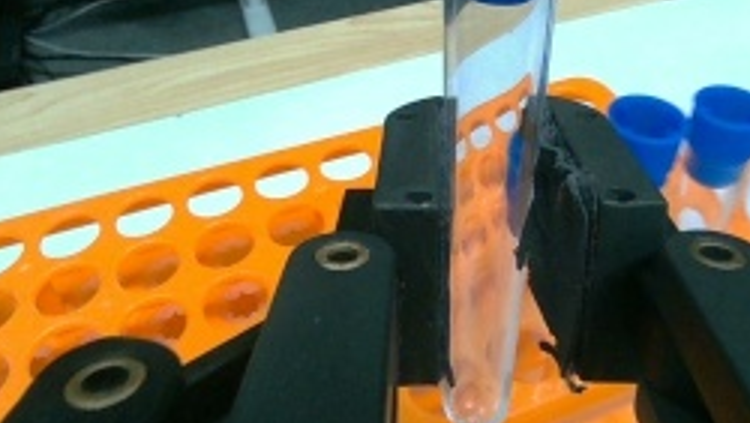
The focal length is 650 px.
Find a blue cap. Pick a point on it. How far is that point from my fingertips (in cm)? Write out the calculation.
Where the fingertips would meet: at (484, 176), depth ~ 11.4 cm
Blue cap: at (730, 112), depth ~ 14.1 cm
Ahead = object depth - fingertip depth = 14.1 - 11.4 = 2.7 cm
Right of the fingertips ~ 5.6 cm
Down from the fingertips ~ -1.2 cm
Straight-line distance = sqrt(ahead**2 + right**2 + down**2) = sqrt(2.7**2 + 5.6**2 + (-1.2)**2) = 6.3 cm
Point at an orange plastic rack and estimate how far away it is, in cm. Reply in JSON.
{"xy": [148, 259], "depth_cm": 20.0}
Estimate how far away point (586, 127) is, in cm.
8.9
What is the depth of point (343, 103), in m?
0.339
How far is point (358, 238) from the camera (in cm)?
7.4
